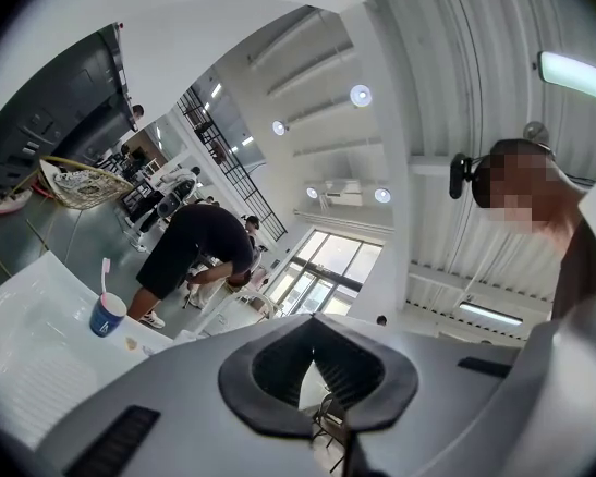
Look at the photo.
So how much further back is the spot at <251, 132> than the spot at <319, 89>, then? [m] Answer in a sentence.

Taking the spot at <319, 89> as the reference, the spot at <251, 132> is farther away by 1.54 meters.

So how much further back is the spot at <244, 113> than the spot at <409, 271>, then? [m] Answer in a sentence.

Taking the spot at <409, 271> as the reference, the spot at <244, 113> is farther away by 2.85 meters.

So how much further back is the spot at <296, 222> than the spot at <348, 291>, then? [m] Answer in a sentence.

Taking the spot at <348, 291> as the reference, the spot at <296, 222> is farther away by 2.98 meters.

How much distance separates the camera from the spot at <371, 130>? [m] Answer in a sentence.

Along the camera's viewing axis, the spot at <371, 130> is 4.10 meters out.

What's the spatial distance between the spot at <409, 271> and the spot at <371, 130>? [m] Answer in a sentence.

As the crow flies, the spot at <409, 271> to the spot at <371, 130> is 4.19 meters.

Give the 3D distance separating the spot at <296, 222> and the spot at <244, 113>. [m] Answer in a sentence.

The estimated distance from the spot at <244, 113> to the spot at <296, 222> is 5.24 meters.

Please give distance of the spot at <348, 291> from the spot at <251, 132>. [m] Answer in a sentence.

A straight line from the spot at <348, 291> to the spot at <251, 132> would be 6.87 meters long.

